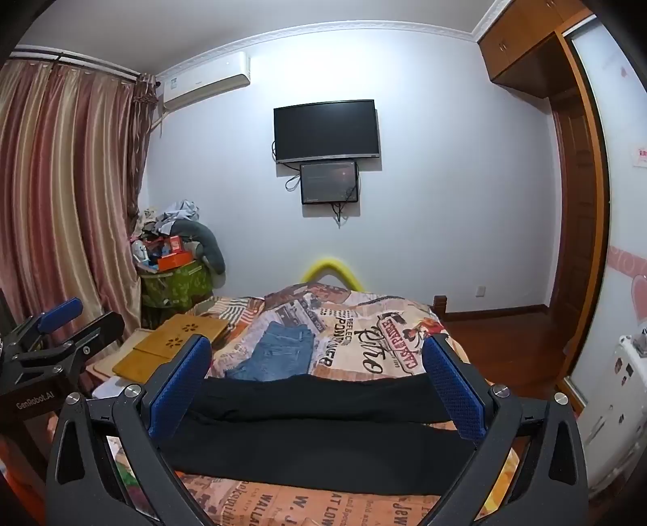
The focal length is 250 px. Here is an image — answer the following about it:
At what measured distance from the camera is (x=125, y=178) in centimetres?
156.7

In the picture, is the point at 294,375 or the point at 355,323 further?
the point at 355,323

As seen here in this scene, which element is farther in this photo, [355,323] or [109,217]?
[109,217]

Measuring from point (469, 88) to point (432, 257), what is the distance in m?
1.47

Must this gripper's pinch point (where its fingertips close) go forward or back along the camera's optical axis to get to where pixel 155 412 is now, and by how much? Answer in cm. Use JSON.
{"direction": "back", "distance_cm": 6.8}

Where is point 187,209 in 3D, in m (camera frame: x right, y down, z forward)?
(-1.074, -0.493, 1.836)

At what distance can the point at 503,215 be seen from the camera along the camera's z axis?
1577 millimetres

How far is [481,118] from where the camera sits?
54.64 inches

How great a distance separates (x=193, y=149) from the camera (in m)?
1.78

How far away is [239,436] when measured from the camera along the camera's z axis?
15.51 inches

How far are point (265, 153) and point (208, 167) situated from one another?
51.0cm

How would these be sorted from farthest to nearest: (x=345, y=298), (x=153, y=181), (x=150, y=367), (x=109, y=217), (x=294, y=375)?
(x=153, y=181) > (x=109, y=217) > (x=345, y=298) > (x=150, y=367) > (x=294, y=375)

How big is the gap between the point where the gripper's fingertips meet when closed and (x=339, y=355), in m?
0.61

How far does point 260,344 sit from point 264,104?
174.3 centimetres

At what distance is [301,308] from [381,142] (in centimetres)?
132.0

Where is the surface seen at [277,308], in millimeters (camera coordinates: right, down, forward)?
(-169, 172, 1069)

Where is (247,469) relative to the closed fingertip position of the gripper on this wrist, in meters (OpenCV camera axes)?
(-0.116, 0.296, 0.177)

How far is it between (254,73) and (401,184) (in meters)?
1.50

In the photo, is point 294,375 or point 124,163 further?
point 124,163

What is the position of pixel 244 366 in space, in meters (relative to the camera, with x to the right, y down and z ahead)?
(-0.223, 0.303, 0.714)

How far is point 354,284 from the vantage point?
188.7cm

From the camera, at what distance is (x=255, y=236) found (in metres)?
1.91

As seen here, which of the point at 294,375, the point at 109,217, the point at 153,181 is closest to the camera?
the point at 294,375

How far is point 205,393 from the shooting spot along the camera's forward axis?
20.69 inches

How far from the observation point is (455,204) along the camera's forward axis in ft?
5.33

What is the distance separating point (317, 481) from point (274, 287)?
5.797ft

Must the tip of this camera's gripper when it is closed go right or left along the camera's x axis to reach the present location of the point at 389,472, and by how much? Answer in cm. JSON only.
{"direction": "right", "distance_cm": 11.8}
